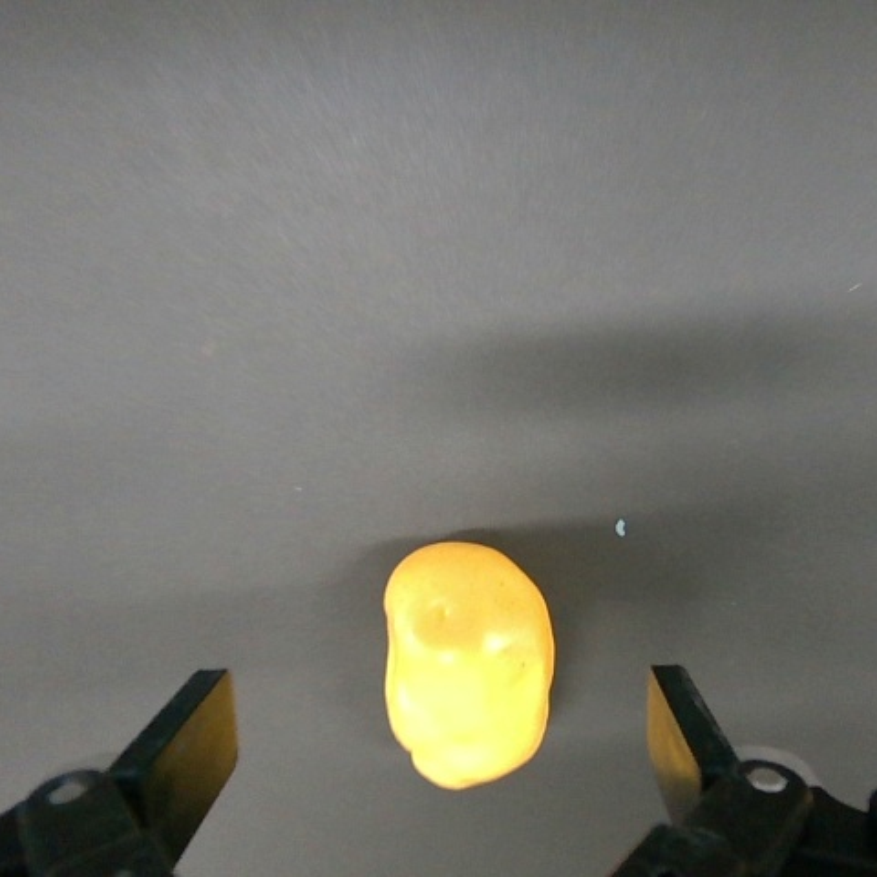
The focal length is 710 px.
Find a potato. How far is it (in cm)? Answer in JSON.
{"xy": [466, 662], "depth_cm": 23.6}
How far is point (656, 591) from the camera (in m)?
0.281
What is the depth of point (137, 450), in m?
0.272
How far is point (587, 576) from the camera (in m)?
0.281
